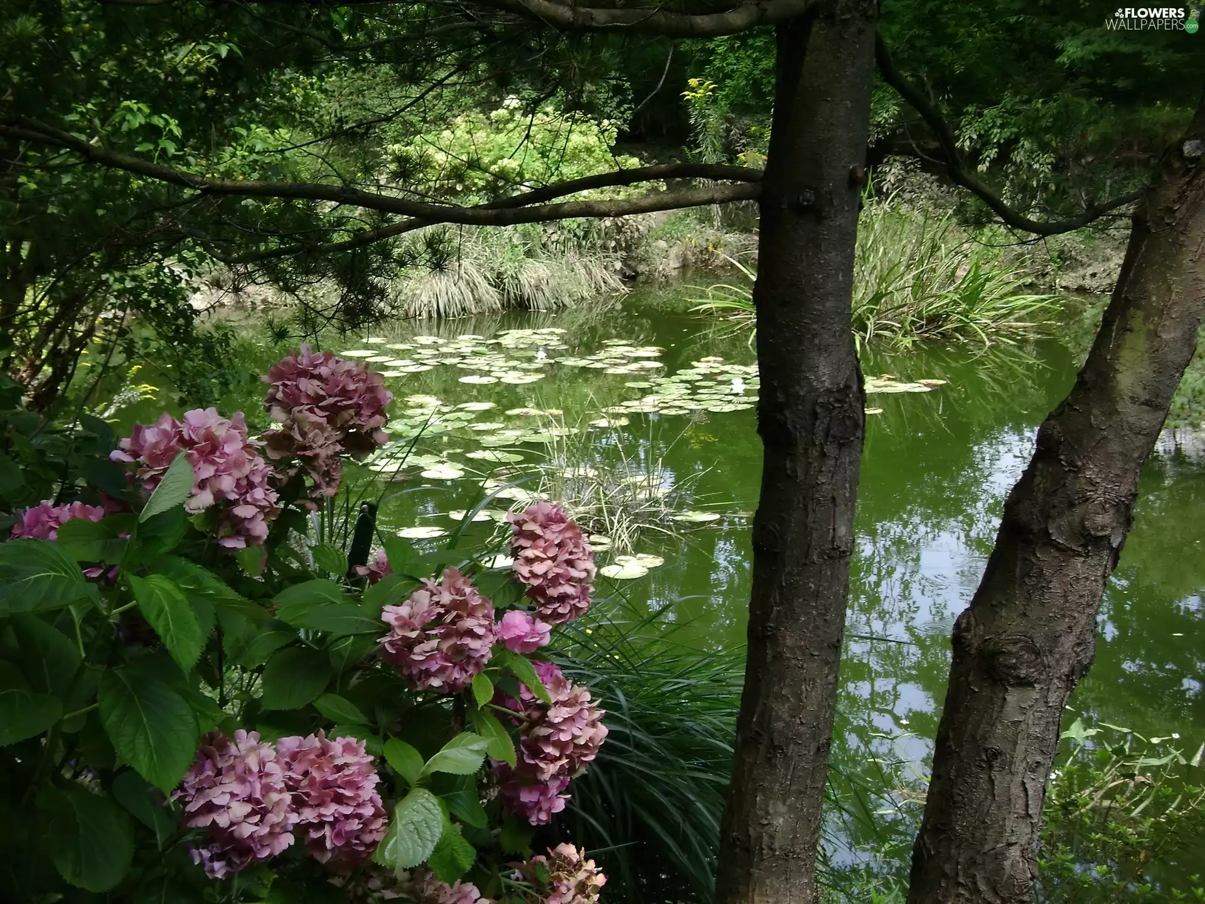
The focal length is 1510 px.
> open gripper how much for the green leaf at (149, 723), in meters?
0.092 meters wide.
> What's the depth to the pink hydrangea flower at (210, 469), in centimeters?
About 182.6 centimeters from the camera.
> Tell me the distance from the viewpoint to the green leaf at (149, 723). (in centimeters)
It's about 160.6 centimeters away.
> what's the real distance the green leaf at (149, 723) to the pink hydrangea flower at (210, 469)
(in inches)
roughly 13.7 inches
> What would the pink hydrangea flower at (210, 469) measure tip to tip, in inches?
8.1 inches.
